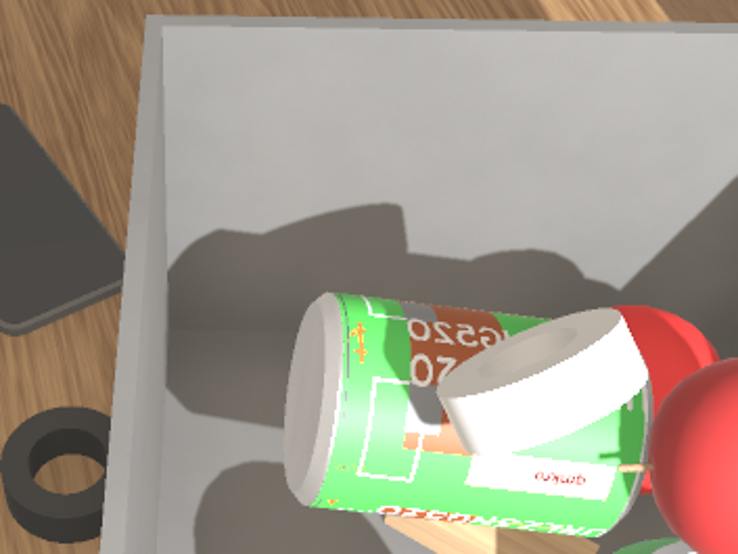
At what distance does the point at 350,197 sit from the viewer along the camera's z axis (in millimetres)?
532

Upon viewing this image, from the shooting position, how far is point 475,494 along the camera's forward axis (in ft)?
1.44

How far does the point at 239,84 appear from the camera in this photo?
48.5 cm

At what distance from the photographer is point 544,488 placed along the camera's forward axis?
17.32 inches

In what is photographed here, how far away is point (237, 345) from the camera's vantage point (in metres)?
0.58

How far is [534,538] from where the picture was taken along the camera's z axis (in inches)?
20.18

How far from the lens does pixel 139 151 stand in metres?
0.42

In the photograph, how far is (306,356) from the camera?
459 mm

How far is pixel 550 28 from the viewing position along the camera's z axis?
480 millimetres

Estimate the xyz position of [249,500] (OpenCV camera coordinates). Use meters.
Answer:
(-0.048, 0.091, 0.530)
